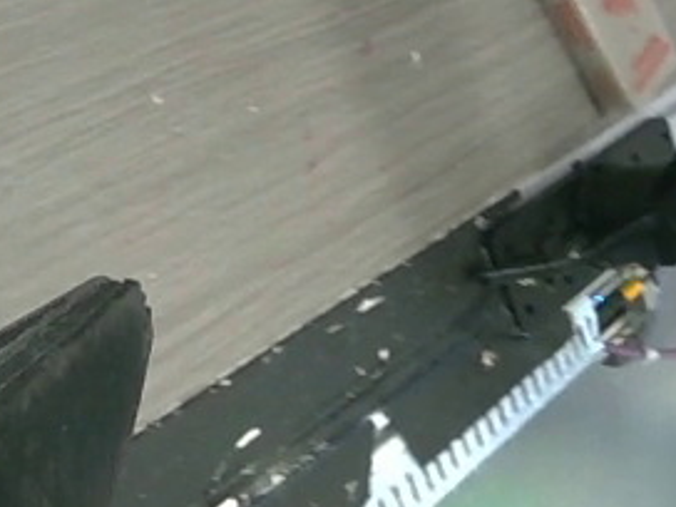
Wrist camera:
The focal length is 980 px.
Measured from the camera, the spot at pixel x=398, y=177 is 53 centimetres away.
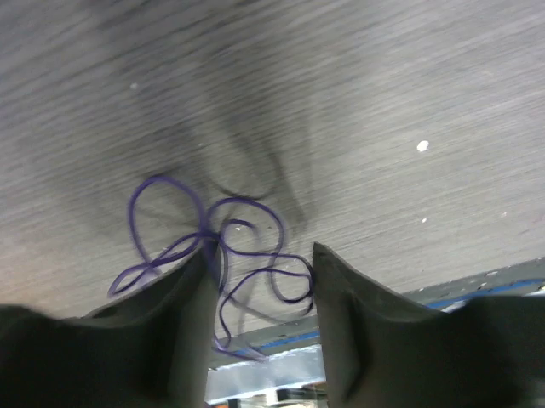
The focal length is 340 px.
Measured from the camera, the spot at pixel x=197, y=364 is 10 centimetres away.
